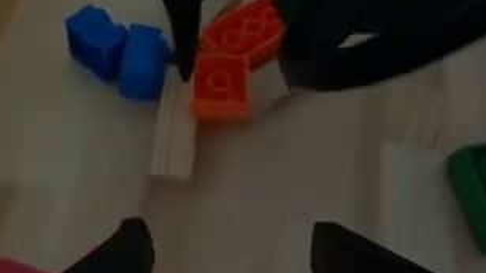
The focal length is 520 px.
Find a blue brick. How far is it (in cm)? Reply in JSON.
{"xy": [96, 35], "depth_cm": 29.7}
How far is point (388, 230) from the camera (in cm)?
30.3
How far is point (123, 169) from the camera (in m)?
0.30
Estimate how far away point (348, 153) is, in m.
0.32
